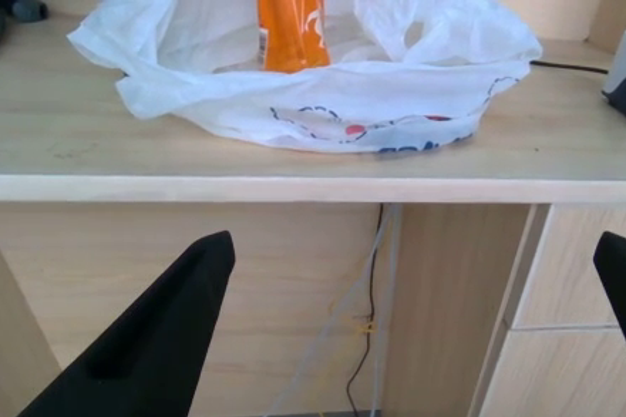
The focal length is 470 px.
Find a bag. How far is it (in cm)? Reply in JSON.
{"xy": [313, 86], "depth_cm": 30.9}
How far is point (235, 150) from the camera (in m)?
0.34
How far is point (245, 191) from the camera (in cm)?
31.3
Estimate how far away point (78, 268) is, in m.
0.89
